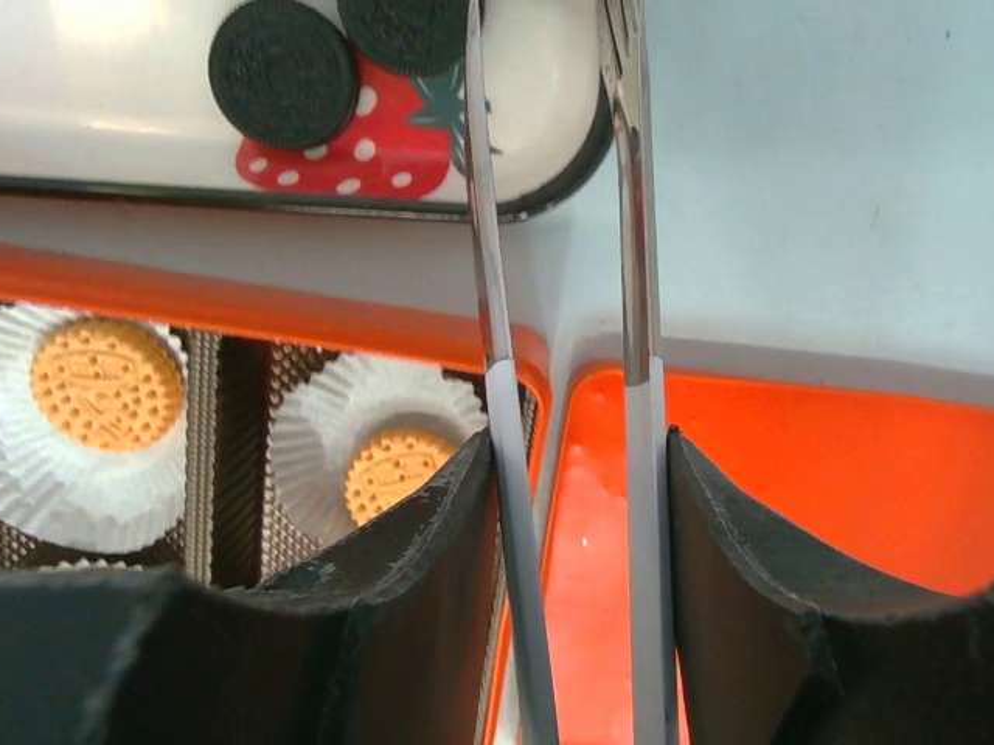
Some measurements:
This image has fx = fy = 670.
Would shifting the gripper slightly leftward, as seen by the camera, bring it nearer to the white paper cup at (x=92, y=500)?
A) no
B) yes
B) yes
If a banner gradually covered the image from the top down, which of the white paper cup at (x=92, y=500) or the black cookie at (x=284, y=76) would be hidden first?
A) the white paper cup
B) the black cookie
B) the black cookie
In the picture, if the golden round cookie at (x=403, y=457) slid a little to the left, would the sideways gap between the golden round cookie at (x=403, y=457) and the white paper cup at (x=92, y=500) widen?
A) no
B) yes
A) no
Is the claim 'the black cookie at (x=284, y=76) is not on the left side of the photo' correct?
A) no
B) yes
A) no
